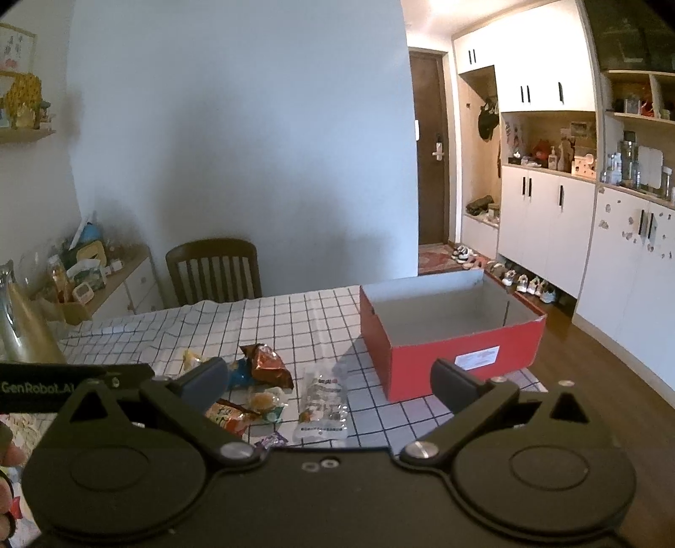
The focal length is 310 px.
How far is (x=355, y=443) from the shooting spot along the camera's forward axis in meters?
0.380

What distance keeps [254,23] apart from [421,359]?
1.404 meters

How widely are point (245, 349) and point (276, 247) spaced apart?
36.51 inches

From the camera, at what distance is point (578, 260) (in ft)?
5.182

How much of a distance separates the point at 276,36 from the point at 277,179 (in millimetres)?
655

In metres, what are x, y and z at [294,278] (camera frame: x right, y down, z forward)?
(-0.172, -0.043, 1.457)

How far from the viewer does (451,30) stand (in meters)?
2.077

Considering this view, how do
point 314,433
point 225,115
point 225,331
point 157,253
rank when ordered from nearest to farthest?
point 314,433
point 225,331
point 225,115
point 157,253

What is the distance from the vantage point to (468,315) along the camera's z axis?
0.630m

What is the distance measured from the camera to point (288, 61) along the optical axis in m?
1.053

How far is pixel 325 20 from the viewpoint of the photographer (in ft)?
3.251

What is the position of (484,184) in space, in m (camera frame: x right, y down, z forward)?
(1.574, -1.069, 2.840)

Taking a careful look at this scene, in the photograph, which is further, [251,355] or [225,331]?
[225,331]

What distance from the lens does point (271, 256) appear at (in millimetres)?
1393

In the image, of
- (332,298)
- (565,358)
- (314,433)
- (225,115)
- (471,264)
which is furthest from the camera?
(471,264)

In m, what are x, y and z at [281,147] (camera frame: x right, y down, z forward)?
(-0.208, -0.584, 1.205)

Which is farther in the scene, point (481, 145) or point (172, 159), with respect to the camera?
point (481, 145)

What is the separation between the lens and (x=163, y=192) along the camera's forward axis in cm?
117.8

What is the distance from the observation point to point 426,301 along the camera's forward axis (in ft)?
2.009

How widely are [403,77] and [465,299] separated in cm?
110.3

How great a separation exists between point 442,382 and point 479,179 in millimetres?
3291

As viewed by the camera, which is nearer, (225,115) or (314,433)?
(314,433)

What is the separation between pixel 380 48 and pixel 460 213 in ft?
7.228
